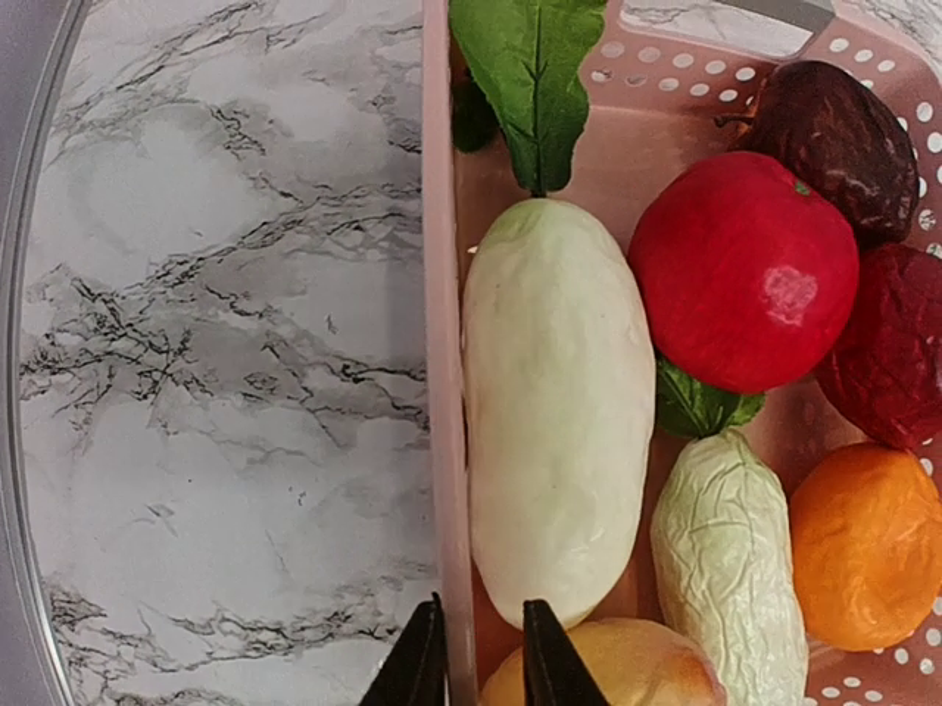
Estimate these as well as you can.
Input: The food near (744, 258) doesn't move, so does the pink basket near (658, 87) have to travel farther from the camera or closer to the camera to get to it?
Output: Closer
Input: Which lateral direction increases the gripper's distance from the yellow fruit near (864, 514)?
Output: Left
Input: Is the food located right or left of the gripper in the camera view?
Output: Right
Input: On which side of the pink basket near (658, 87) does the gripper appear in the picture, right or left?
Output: Left
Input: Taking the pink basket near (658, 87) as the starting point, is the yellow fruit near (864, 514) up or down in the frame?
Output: Down
